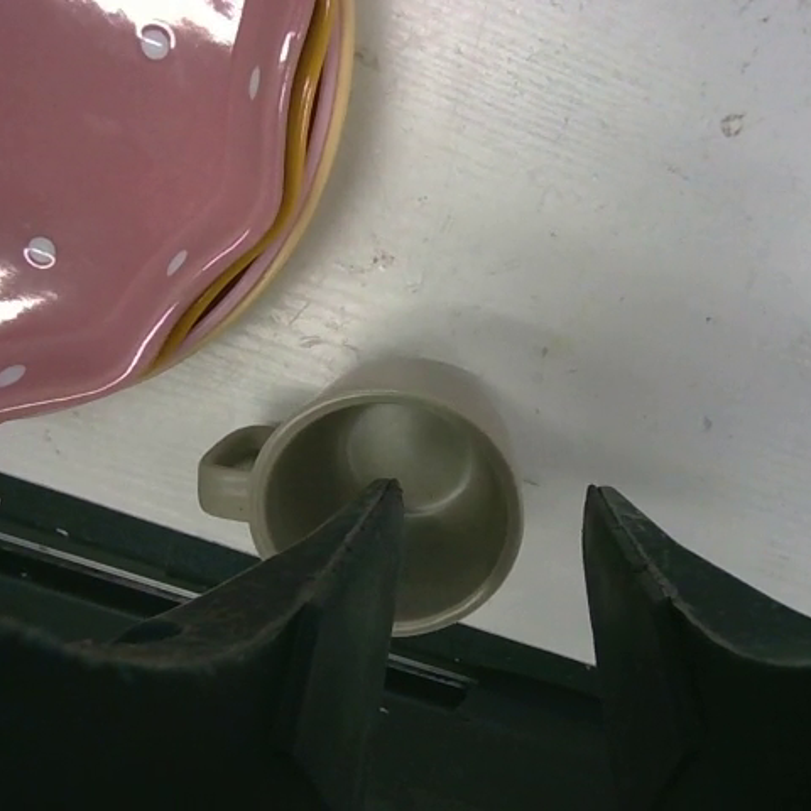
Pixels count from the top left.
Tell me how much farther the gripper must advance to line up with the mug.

Approx. 54 mm

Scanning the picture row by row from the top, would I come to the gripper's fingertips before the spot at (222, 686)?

Yes

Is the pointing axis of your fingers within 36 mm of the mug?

No

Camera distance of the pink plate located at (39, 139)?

Approx. 160 mm

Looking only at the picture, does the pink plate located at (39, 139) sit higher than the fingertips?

Yes

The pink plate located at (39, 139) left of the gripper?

Yes

